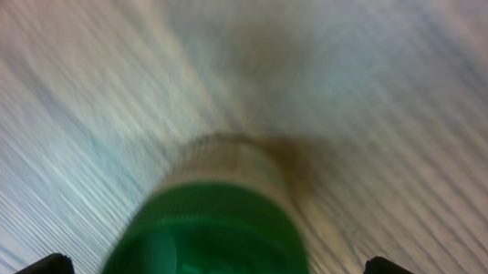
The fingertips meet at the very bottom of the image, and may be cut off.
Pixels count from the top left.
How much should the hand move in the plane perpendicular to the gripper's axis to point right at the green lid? 0.005 m to the left, 0.004 m up.
